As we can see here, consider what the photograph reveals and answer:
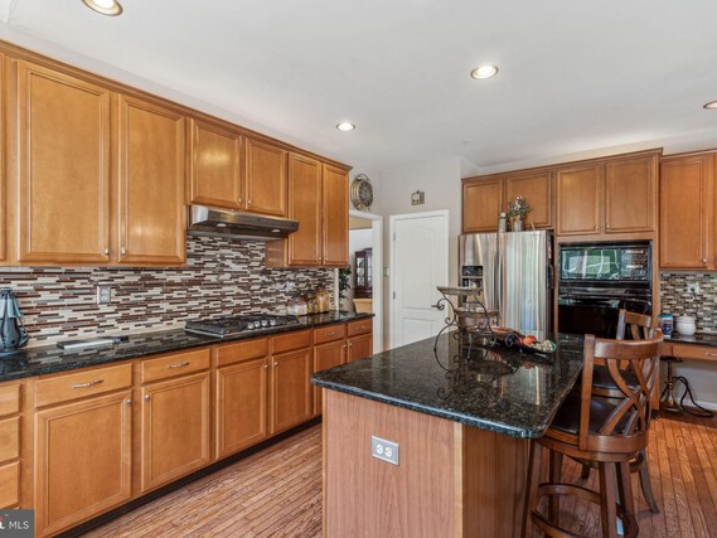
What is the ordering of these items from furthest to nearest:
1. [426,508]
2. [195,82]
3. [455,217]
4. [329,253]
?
[455,217]
[329,253]
[195,82]
[426,508]

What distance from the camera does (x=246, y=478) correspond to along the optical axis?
2.51 m

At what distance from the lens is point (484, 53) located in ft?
7.66

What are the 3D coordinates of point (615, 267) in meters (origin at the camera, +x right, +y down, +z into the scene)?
(2.38, -0.01, 3.61)

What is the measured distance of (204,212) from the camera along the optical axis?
2548 mm

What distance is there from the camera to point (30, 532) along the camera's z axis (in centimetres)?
171

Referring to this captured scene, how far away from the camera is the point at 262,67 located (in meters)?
2.48

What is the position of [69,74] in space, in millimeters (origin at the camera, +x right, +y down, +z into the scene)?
(-1563, -1050, 2040)

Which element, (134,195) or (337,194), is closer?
(134,195)

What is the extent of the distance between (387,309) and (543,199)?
2.21m

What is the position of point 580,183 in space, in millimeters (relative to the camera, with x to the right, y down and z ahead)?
(2195, -849, 3851)

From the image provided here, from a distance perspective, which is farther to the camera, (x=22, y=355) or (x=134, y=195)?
(x=134, y=195)

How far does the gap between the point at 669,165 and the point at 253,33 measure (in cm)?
376

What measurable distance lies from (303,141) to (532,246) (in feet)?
8.43

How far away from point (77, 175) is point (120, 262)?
52 cm

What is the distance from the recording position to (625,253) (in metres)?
3.59

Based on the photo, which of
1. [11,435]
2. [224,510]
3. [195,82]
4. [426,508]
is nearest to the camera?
[426,508]

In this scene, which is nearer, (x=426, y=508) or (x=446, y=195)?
(x=426, y=508)

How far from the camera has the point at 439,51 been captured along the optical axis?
7.55ft

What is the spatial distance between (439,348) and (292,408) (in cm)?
147

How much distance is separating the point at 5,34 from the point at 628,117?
14.6ft

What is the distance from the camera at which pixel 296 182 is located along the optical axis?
11.2ft

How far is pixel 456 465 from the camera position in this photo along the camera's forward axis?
4.09ft
